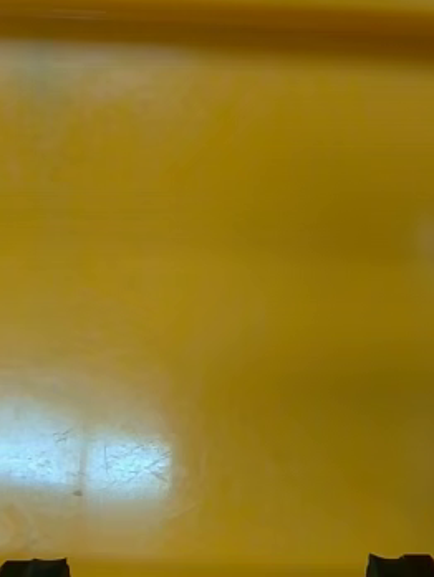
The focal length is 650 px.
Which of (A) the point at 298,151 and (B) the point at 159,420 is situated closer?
(A) the point at 298,151

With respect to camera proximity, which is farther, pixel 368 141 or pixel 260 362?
pixel 260 362

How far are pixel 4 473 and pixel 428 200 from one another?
7.98 inches

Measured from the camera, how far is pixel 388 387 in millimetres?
258

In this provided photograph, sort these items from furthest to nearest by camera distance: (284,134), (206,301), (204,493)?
1. (204,493)
2. (206,301)
3. (284,134)

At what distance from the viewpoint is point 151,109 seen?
0.722ft

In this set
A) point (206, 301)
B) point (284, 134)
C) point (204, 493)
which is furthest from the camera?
point (204, 493)

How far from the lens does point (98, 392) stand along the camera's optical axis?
26.0cm

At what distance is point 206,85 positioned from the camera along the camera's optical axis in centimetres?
21.7

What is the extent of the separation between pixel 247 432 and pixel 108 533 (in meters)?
0.079

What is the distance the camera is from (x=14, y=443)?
0.885 ft

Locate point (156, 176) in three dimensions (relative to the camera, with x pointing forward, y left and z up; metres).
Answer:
(0.228, 0.021, 0.040)

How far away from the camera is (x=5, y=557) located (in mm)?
292

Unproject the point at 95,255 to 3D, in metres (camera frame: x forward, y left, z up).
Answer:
(0.239, 0.045, 0.012)

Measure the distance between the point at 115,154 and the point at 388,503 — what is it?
18.4 cm

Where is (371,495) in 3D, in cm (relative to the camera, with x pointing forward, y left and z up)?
(27.7, -6.6, -8.8)

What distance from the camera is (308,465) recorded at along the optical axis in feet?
0.891

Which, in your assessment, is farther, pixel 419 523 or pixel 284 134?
pixel 419 523

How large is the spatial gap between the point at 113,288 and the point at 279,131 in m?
0.084

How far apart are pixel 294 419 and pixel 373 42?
0.145 meters

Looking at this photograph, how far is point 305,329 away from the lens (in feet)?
0.818

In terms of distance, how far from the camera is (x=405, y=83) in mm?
216

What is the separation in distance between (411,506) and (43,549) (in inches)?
6.35
